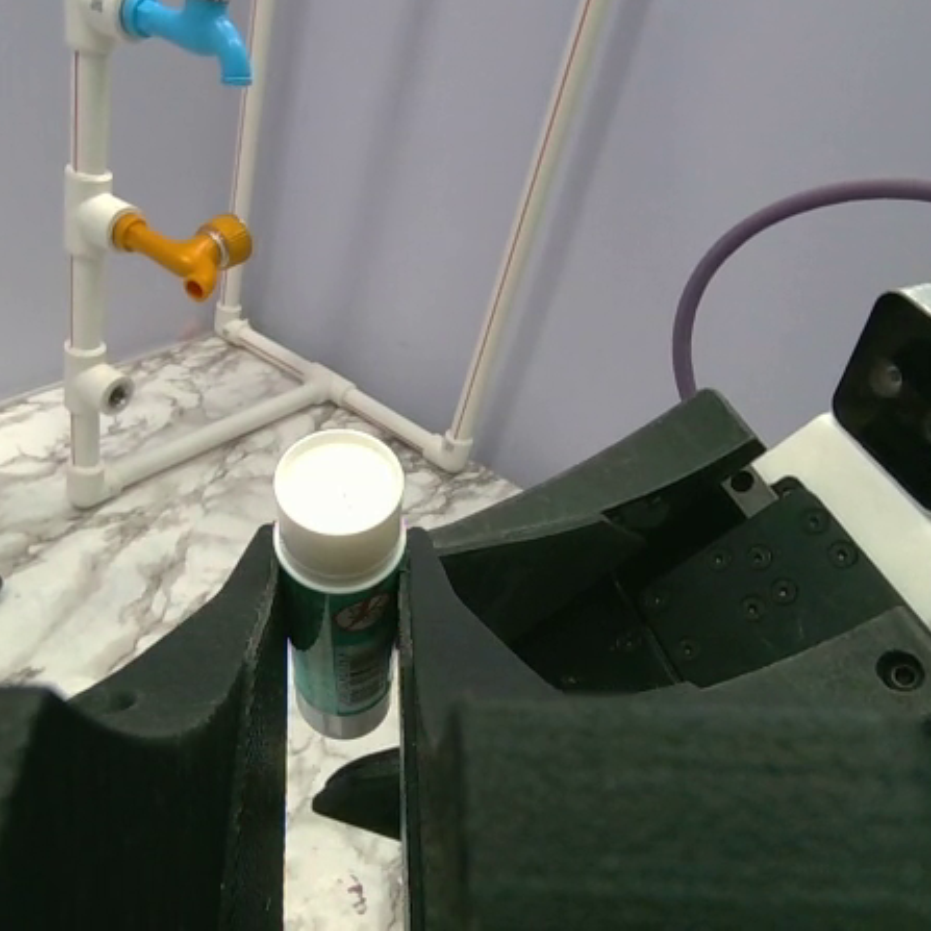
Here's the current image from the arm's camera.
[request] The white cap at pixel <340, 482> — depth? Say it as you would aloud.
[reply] Eleven centimetres.
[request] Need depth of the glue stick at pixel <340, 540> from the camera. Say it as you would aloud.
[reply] Eleven centimetres.
